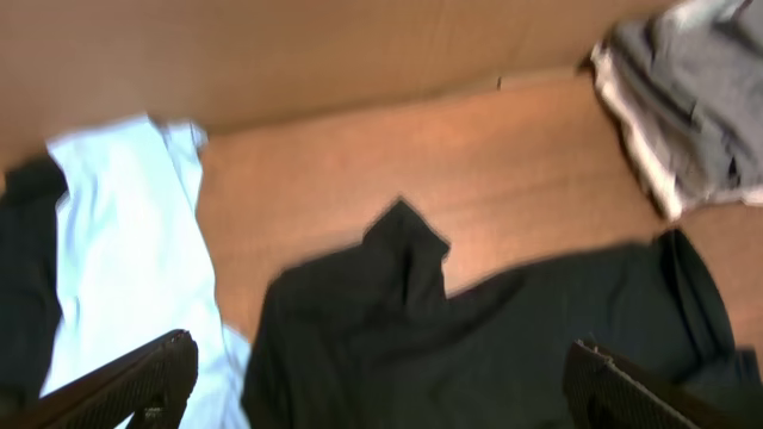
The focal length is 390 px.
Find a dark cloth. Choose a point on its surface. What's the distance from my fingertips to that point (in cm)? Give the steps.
Where the fingertips would meet: at (379, 352), depth ≈ 9.5 cm
Dark cloth: at (379, 355), depth ≈ 42.8 cm
Ahead = object depth − fingertip depth = 42.8 − 9.5 = 33.3 cm
Right of the fingertips ≈ -0.3 cm
Down from the fingertips ≈ 12.1 cm
Distance = √(ahead² + right² + down²) = √(33.3² + (-0.3)² + 12.1²) = 35.4 cm
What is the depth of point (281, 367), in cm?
40.9
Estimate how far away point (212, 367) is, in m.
0.40
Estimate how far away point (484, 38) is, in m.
0.49
